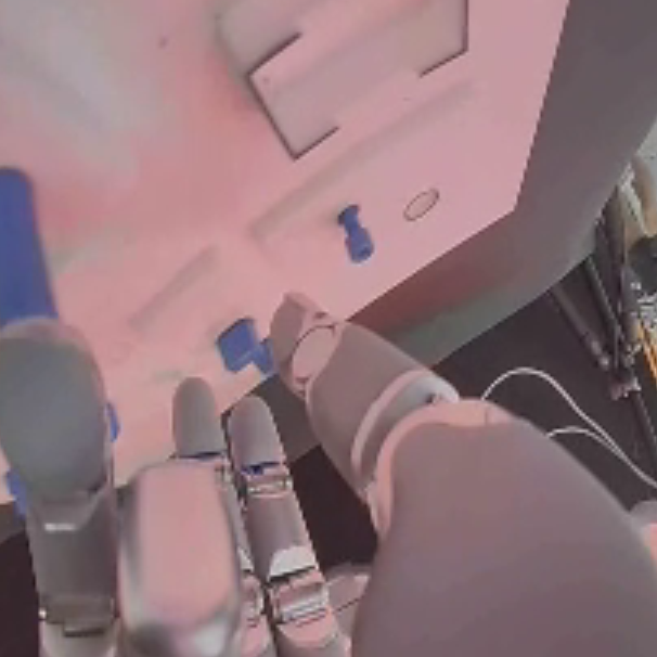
* **the spot at pixel <554, 24> camera distance (inches):** 7
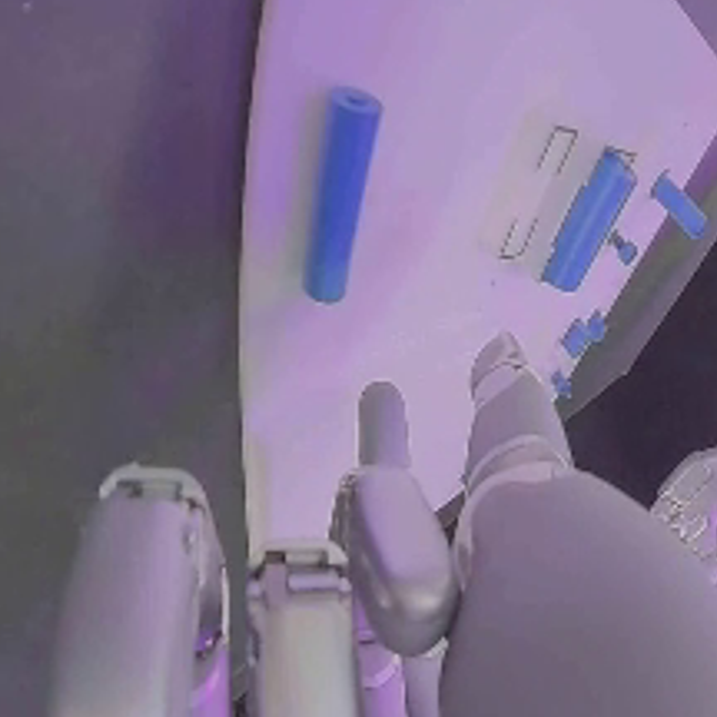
* **the spot at pixel <712, 78> camera distance (inches):** 9
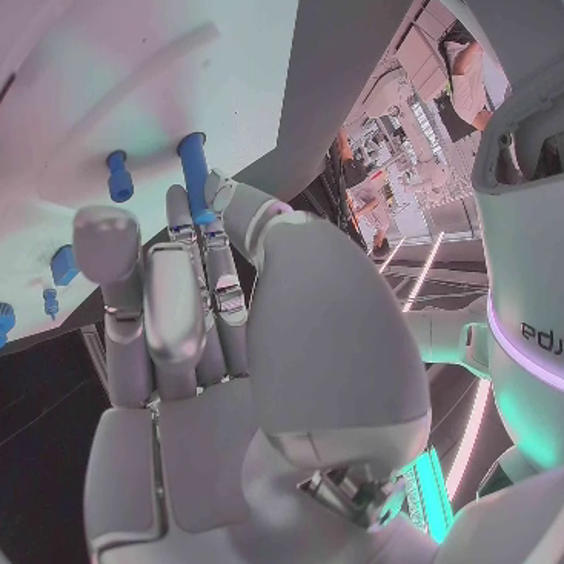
* **the spot at pixel <378, 143> camera distance (inches):** 126
